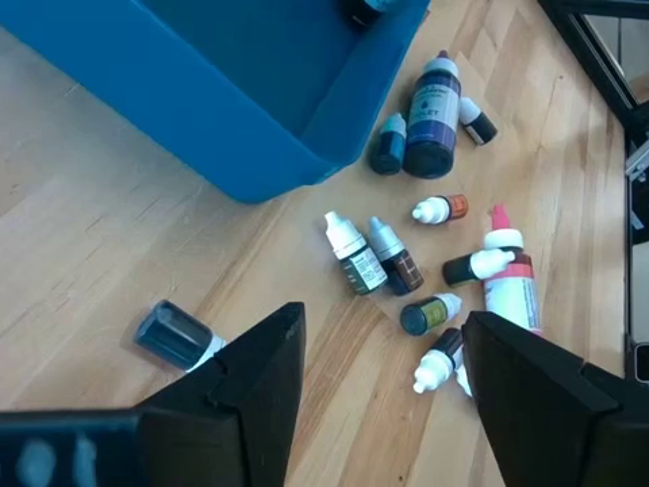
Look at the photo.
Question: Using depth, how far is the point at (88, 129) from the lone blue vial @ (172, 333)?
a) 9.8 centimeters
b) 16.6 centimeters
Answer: a)

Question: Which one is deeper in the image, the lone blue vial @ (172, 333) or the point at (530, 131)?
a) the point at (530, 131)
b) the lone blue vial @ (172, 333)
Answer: a)

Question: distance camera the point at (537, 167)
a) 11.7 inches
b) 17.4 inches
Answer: b)

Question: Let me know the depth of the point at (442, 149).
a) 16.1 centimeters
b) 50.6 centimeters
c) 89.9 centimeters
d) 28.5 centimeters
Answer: d)

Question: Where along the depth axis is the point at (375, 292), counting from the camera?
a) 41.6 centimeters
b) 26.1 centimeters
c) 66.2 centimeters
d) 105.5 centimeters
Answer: b)

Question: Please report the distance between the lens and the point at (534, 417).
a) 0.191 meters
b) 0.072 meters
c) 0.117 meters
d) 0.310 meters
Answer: b)

